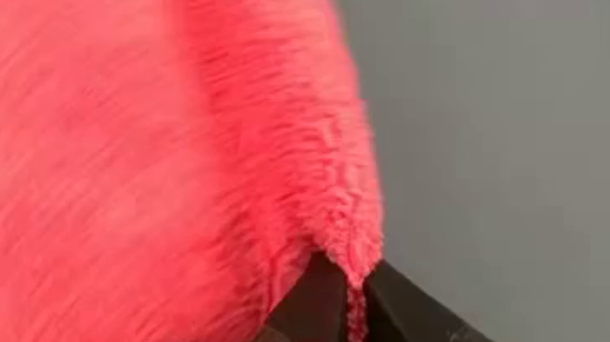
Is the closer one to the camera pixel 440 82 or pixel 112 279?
pixel 112 279

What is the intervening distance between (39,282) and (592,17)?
0.508ft

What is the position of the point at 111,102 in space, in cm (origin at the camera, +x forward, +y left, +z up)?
(10.5, 3.7, 1.3)

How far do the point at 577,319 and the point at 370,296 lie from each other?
65mm

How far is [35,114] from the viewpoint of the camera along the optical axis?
9.9 centimetres

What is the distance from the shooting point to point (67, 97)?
10.2 cm

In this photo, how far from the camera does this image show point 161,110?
0.11 m

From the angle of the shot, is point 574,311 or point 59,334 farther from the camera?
point 574,311

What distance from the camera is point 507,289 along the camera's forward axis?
0.392 feet

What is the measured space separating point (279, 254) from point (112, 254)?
0.03 m

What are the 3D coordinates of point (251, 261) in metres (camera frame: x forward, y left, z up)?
(0.104, 0.010, -0.018)

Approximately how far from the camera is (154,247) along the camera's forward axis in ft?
0.33

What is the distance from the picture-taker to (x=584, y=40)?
15.0cm

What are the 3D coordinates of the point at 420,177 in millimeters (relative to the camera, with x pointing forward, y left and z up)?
(120, -25, -2)

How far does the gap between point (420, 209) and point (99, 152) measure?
67 millimetres

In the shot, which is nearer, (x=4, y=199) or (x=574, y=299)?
(x=4, y=199)

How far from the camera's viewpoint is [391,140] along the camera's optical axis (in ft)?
0.40

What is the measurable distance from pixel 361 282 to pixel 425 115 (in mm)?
49

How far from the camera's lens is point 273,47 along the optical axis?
11.4 centimetres

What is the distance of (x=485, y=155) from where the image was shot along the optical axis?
128 millimetres
